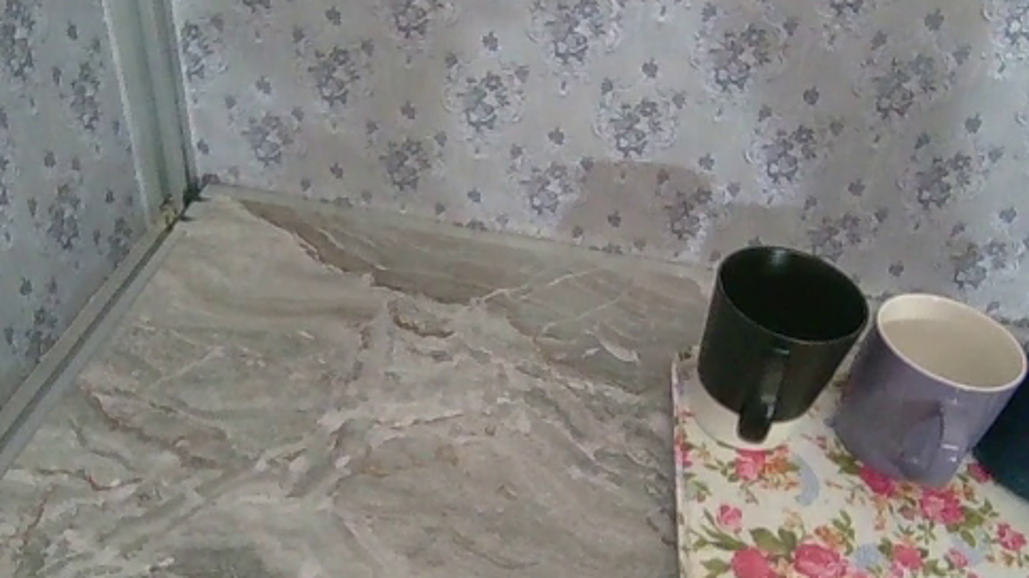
Would the black mug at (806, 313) be in the half of this photo touching the neighbouring image if the neighbour went on the right?
yes
If this photo were printed across a two-page spread, which page would the black mug be on, left or right?
right
